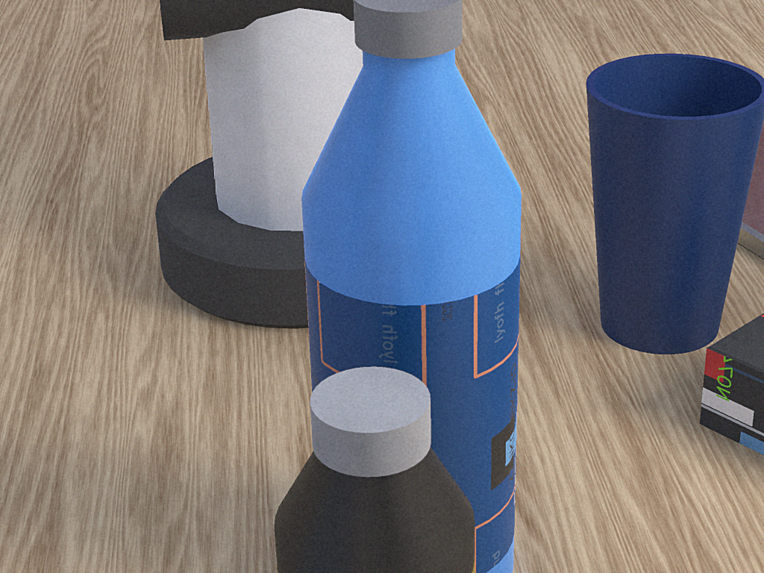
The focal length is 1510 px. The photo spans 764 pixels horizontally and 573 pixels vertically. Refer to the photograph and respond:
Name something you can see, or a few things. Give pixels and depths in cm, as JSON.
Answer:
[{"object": "bottle", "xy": [423, 251], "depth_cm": 41.8}]

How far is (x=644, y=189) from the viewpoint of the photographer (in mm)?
584

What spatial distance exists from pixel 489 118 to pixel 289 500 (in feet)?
1.61

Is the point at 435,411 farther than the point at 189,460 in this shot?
No

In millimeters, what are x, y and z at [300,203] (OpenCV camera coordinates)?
(-35, -36, 648)

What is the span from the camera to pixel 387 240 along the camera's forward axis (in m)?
0.42

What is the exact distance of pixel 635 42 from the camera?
0.95 meters

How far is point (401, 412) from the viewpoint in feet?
1.21

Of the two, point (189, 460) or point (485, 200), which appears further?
point (189, 460)

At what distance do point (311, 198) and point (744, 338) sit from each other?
208 mm

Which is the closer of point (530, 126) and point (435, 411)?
point (435, 411)

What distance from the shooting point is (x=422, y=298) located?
42.5 cm

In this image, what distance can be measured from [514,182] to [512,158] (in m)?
0.36

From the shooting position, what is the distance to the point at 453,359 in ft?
1.43

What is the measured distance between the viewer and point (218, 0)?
593mm

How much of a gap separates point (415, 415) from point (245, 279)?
279mm

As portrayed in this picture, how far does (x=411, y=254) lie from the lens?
1.371 feet

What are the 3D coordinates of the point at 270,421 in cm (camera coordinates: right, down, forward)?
(-4.3, 5.2, 58.8)
